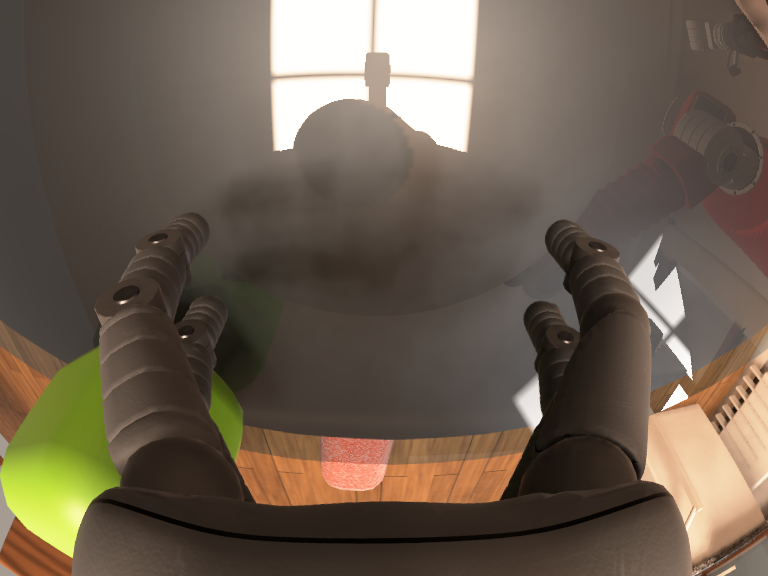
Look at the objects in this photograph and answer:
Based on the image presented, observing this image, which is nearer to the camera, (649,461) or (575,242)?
(575,242)

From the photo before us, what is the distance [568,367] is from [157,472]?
2.87 inches

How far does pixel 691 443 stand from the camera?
129.5 cm

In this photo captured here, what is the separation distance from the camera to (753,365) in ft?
4.20

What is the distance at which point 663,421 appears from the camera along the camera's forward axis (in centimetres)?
144.3

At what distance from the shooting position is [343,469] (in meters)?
0.82

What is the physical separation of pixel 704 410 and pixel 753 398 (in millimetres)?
394

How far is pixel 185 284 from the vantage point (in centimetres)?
10.5

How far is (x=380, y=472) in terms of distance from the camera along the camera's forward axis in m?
0.86

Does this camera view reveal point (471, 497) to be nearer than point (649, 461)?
No

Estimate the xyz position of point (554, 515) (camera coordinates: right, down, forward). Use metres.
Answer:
(0.019, 0.025, 0.032)

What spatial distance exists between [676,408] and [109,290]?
2313mm

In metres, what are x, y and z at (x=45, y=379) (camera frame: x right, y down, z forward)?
(-1.823, 0.493, 1.336)

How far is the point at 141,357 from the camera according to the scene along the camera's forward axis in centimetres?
5.4

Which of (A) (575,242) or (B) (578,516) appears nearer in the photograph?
(B) (578,516)

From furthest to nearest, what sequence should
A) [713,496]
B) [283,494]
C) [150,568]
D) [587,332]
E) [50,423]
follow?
[283,494] > [713,496] > [50,423] > [587,332] > [150,568]

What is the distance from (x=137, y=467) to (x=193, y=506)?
0.01 m

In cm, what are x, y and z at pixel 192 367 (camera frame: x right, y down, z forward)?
(-6.1, 2.5, 10.5)

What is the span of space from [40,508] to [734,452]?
2629mm

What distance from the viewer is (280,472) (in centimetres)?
163.7

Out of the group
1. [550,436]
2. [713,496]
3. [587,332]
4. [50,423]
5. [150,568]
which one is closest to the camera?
[150,568]

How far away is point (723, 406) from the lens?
1447mm
